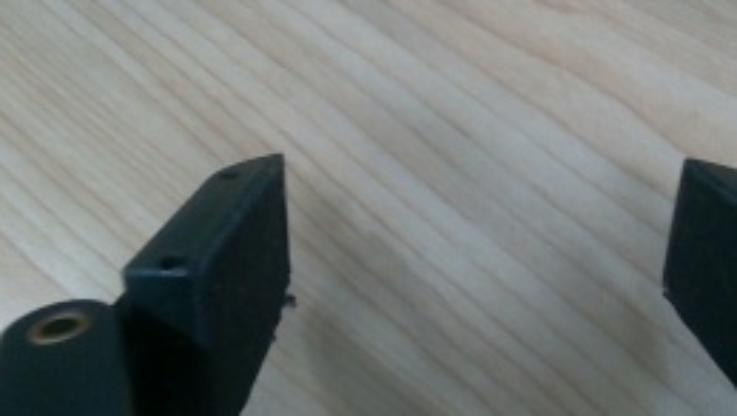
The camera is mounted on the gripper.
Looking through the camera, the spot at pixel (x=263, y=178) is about 88 mm away.
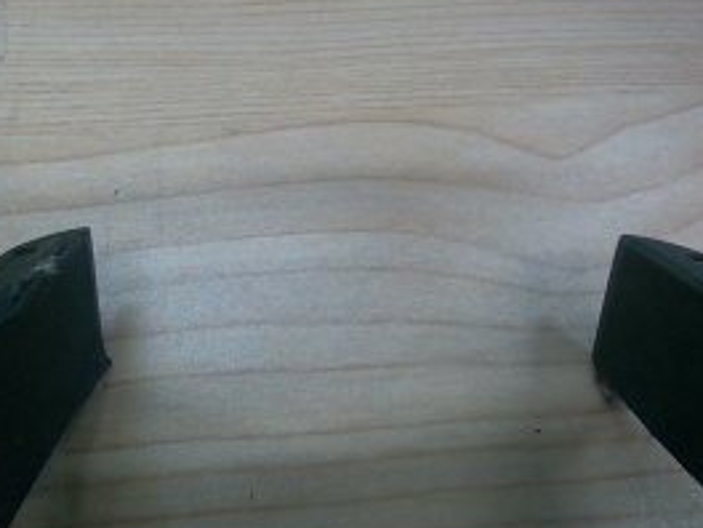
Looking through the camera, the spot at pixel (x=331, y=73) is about 124 mm away.
